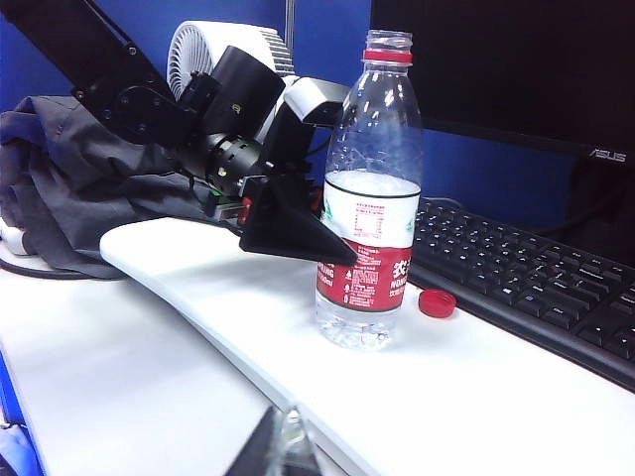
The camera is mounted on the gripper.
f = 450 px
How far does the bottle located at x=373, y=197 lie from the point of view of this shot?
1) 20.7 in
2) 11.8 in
2
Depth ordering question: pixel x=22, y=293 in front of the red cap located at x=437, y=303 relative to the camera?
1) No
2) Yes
1
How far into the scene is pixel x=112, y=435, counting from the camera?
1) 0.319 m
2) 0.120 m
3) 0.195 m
1
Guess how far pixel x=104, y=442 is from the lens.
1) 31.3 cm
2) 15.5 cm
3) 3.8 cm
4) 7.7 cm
1
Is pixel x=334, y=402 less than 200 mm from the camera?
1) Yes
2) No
2
